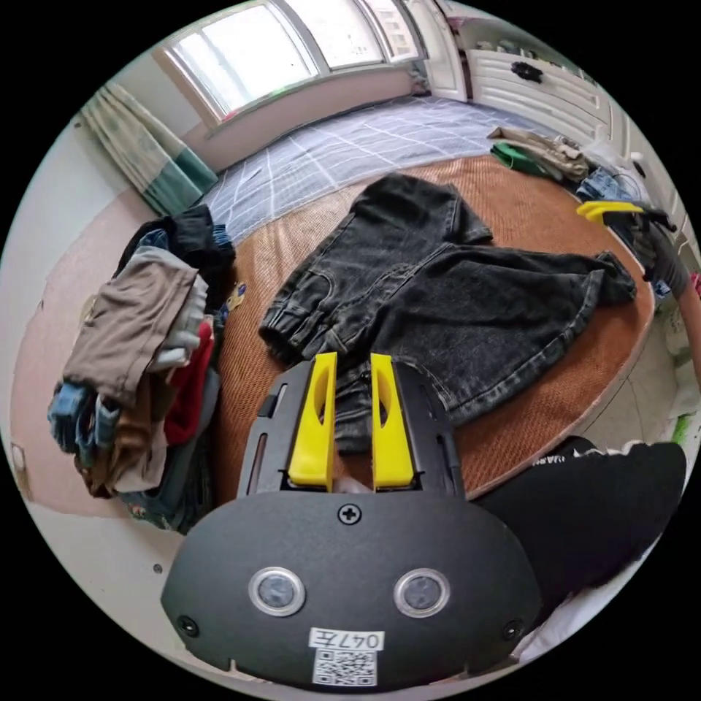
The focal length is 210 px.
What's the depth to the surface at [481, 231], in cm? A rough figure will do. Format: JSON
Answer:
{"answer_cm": 60}
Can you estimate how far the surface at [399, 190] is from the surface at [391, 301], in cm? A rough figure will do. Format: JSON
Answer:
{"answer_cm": 56}
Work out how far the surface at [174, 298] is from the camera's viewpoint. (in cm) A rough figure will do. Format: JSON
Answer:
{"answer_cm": 42}
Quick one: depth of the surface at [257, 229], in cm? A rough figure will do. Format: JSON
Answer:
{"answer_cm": 103}
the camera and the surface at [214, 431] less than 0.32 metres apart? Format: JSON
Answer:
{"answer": false}
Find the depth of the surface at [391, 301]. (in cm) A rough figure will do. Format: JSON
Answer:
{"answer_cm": 55}
